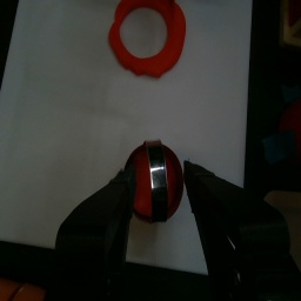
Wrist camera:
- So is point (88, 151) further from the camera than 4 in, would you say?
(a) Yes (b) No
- a
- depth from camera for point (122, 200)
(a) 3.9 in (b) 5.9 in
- a
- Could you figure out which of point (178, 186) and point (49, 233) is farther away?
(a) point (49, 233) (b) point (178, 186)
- a
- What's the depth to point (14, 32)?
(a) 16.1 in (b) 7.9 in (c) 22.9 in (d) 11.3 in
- b
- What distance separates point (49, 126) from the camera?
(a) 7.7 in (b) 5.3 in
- a
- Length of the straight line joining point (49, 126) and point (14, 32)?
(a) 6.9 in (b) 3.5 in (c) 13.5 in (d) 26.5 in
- b
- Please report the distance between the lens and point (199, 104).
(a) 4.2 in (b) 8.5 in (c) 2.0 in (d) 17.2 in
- b
